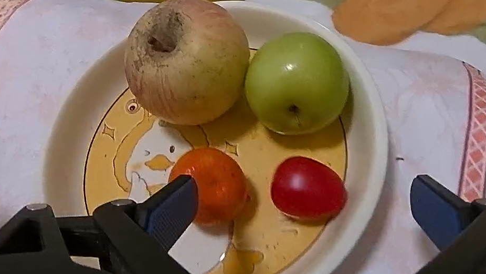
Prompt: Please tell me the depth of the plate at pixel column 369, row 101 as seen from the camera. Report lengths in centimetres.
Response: It's about 20.1 cm away.

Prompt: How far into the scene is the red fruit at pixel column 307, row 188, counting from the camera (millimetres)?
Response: About 181 mm.

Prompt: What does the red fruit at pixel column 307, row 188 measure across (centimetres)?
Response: Around 3.7 cm, I'd say.

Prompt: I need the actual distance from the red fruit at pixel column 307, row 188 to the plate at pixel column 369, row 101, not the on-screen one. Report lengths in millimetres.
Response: About 55 mm.

